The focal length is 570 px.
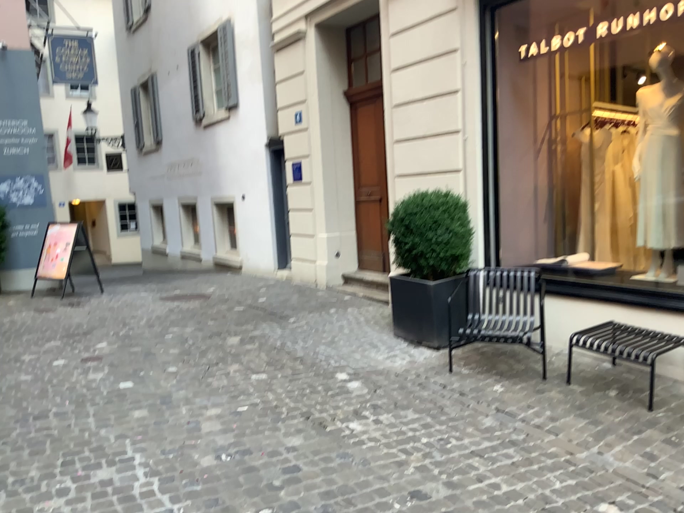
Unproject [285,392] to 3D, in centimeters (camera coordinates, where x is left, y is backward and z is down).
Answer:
(38, -431, 103)

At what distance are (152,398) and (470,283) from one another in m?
2.74

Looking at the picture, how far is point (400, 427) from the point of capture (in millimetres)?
3678

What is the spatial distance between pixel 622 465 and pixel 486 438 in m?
0.76

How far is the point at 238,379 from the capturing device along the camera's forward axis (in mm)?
4605

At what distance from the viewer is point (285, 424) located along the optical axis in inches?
145

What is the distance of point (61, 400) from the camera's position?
405cm

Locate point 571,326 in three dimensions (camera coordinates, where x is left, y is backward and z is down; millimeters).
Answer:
(-2056, -4949, 604)

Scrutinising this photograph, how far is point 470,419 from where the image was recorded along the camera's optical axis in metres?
3.82

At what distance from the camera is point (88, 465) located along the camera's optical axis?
3045 millimetres

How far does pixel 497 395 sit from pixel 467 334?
0.78m

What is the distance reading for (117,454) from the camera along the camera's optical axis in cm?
318

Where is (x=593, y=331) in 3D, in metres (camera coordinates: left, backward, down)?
(-2.03, -4.49, 0.59)

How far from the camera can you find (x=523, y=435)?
3562mm

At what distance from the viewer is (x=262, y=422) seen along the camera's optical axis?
3715 millimetres
